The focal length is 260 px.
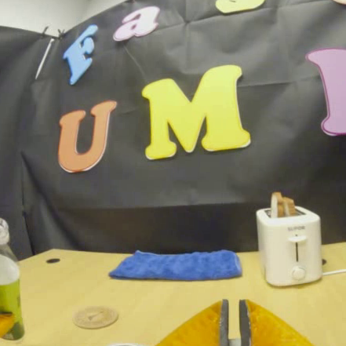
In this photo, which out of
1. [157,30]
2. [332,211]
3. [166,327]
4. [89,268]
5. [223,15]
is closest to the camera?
[166,327]

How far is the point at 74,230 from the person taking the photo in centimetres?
98.0

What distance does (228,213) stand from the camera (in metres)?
0.71

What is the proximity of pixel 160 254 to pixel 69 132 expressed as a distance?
70.0 centimetres

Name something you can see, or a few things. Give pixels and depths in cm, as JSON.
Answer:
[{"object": "folded blue cloth", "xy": [177, 265], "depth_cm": 62.7}, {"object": "white toaster", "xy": [290, 246], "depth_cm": 42.4}, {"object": "round coaster", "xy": [95, 317], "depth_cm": 38.2}]

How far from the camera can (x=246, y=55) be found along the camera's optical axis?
728 millimetres

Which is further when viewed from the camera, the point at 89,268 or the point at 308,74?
the point at 89,268

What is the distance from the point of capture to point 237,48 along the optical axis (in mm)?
749

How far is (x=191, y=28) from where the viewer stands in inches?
33.46

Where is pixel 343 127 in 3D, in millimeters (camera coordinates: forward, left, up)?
(543, -439, 150)

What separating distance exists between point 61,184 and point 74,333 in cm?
78.6

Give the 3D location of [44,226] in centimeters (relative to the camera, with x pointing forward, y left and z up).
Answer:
(109.3, 65.1, -26.9)

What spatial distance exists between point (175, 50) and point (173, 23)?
0.19m

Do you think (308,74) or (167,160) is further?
(167,160)

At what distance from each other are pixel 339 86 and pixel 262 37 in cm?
34.5

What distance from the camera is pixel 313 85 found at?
0.59 m

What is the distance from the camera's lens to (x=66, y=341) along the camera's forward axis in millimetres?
299

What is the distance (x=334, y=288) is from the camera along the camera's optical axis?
356mm
